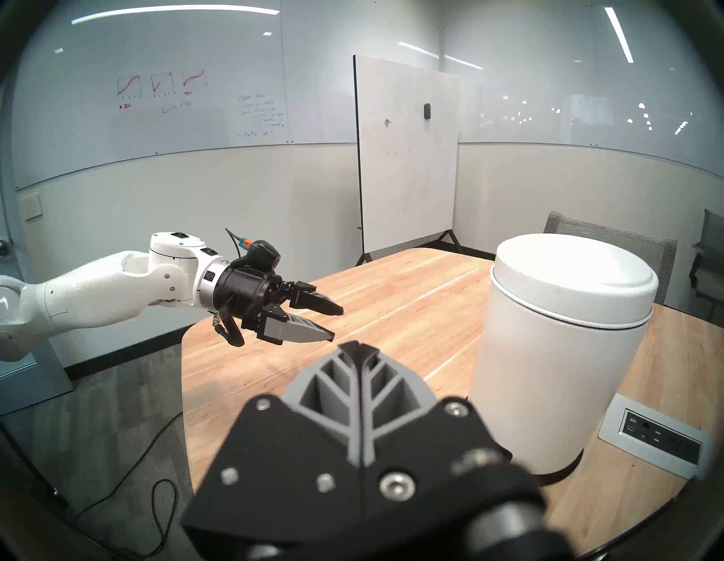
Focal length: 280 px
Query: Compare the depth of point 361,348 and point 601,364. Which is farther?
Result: That would be point 601,364.
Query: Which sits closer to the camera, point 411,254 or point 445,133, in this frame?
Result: It's point 411,254.
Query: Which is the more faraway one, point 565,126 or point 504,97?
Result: The more distant is point 504,97.
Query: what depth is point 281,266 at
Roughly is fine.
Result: Depth: 214 cm.
